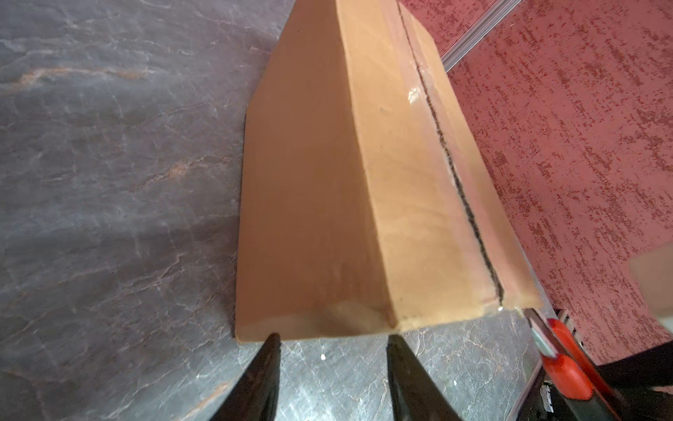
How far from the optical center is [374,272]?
0.248 ft

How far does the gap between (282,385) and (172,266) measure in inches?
4.91

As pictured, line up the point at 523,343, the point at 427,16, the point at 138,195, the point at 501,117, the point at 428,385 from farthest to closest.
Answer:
the point at 501,117
the point at 427,16
the point at 523,343
the point at 138,195
the point at 428,385

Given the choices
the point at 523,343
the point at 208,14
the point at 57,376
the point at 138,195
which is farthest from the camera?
the point at 523,343

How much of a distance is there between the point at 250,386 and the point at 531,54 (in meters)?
0.864

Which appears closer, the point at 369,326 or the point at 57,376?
the point at 369,326

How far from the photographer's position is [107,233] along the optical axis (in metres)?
0.168

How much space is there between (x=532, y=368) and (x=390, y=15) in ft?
1.801

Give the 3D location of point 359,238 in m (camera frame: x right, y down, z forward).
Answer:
(0.009, 0.010, 0.083)

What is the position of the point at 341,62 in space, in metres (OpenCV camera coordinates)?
(0.003, -0.063, 0.110)

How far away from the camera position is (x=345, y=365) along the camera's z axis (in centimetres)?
22.8

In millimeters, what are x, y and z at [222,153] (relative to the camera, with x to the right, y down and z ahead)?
(-114, -53, 242)

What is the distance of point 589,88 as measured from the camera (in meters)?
0.532

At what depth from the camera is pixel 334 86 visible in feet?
0.363

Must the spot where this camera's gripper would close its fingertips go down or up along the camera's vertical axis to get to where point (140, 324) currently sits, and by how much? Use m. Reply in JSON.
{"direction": "down", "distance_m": 0.022}

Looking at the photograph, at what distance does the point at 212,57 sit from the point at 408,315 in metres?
0.334

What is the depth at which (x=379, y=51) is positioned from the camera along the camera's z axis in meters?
0.132

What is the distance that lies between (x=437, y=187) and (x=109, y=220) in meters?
0.221

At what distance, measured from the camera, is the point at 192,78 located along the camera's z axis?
0.255 metres

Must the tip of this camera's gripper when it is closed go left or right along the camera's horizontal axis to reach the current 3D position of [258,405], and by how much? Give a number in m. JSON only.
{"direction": "left", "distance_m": 0.021}

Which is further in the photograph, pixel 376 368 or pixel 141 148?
pixel 376 368

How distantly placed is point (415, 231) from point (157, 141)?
0.764 ft

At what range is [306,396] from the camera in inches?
7.83

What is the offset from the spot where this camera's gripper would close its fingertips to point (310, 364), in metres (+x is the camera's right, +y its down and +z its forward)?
(-0.020, 0.078, 0.116)

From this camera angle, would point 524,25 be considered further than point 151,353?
Yes

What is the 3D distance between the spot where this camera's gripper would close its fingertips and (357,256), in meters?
0.038

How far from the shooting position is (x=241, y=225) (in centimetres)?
21.4
